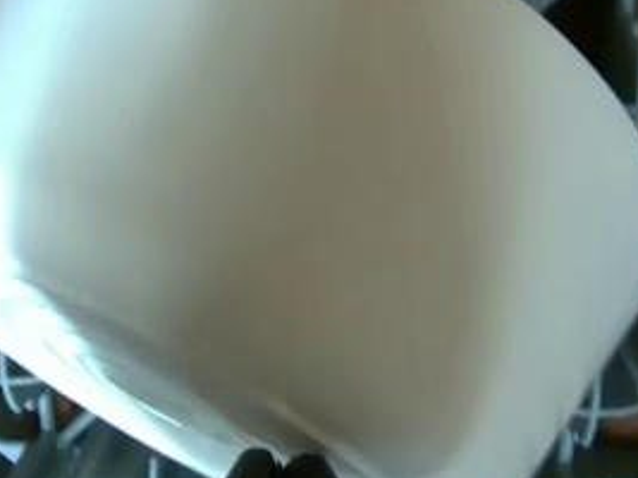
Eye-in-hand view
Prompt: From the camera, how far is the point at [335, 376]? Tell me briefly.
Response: Approximately 9 centimetres.

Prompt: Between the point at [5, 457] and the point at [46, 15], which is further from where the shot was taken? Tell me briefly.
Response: I'd go with the point at [5, 457].

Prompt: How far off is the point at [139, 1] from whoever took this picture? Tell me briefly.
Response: That's 9 centimetres.

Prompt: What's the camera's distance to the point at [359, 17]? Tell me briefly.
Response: Approximately 9 centimetres.

